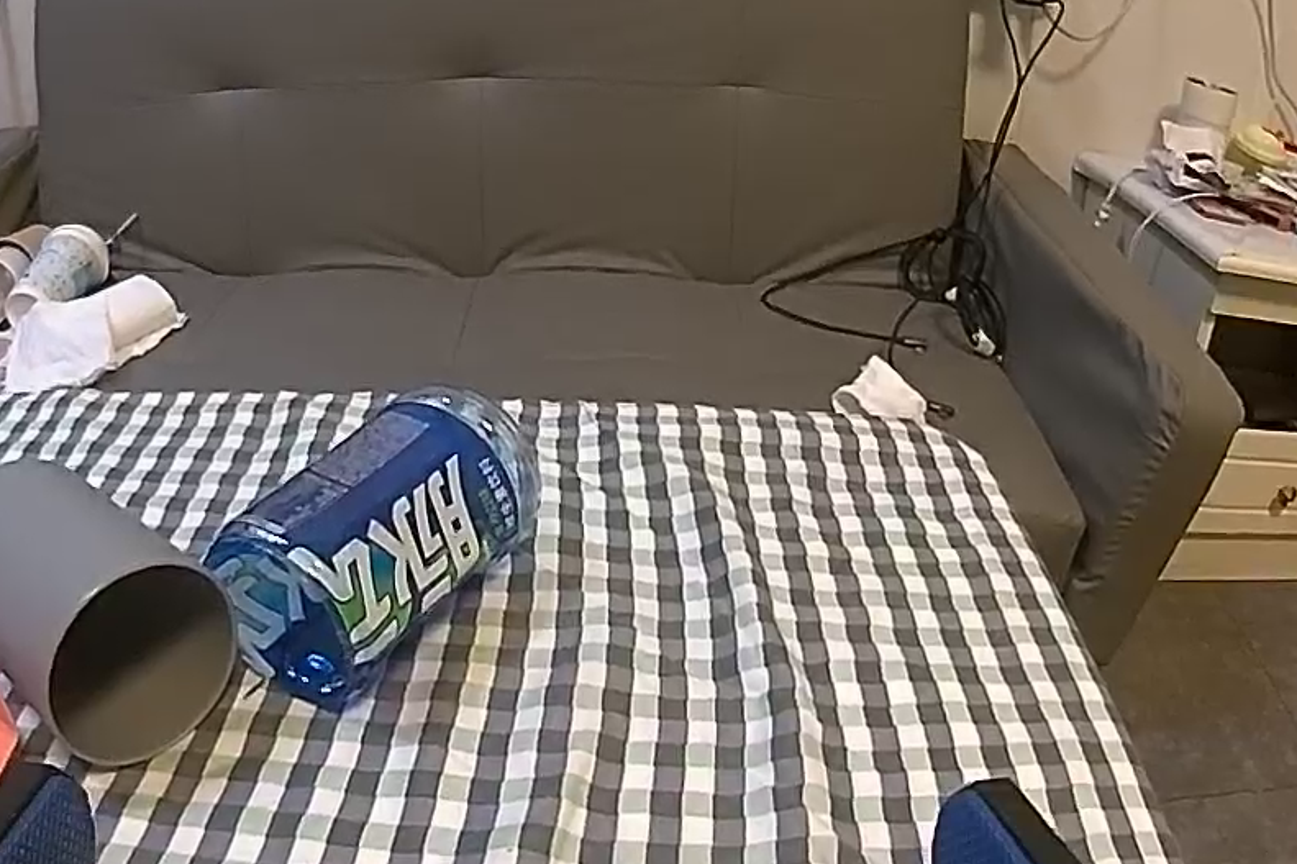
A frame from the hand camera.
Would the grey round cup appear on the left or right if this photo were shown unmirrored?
left
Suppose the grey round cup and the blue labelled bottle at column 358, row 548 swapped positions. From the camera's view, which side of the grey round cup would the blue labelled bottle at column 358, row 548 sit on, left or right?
left
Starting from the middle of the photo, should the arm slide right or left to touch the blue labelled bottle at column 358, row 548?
left
